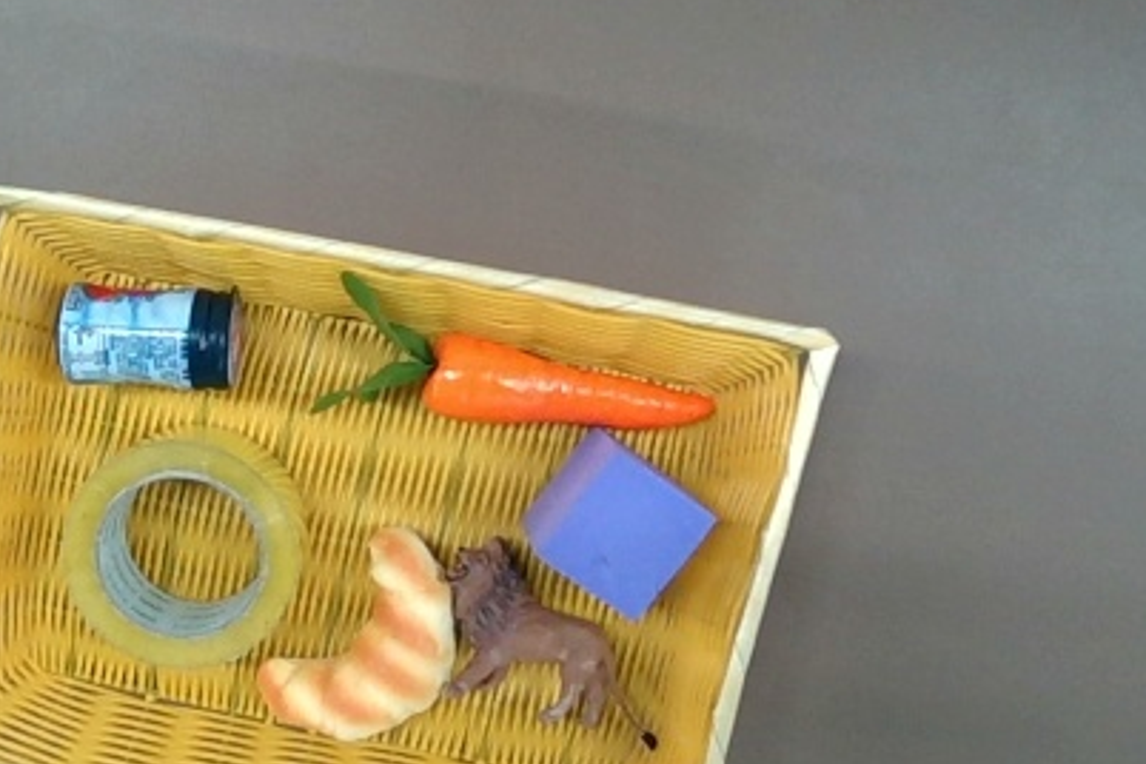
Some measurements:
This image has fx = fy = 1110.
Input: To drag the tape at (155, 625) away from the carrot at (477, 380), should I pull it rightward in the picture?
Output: No
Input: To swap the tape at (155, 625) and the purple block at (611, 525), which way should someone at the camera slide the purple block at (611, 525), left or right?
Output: Left
